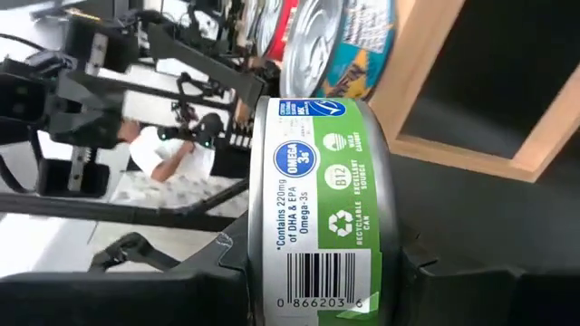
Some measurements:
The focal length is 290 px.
Q: Looking at this photo, is the spot at 546,88 farther from the camera than the spot at 34,257? (yes/no)
A: No
Q: Give the 3D distance separating the spot at 34,257 and the spot at 515,124. (Unit: millimetres)
A: 3275
Q: Is the spot at 296,143 at a shallower depth than the spot at 53,190? (yes/no)
A: Yes
Q: Compute the depth of the spot at 203,224 in camera coordinates. (Unit: millimetres)
A: 719
